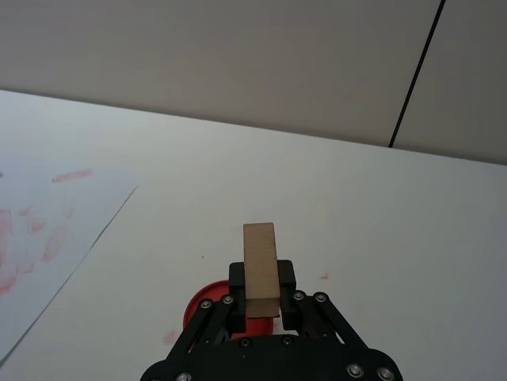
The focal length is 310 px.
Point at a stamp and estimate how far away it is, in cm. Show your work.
Location: (261, 266)
Endpoints: (258, 223), (264, 317)
Size in the image = sqrt((264 - 258)**2 + (317 - 223)**2) = 94 px
True size ~ 5.0 cm
Depth = focal length * true size / size in the image = 310 * 5.0 / 94 = 16.5 cm
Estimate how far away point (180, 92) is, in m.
0.450
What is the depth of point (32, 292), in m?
0.250
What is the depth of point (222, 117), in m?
0.458
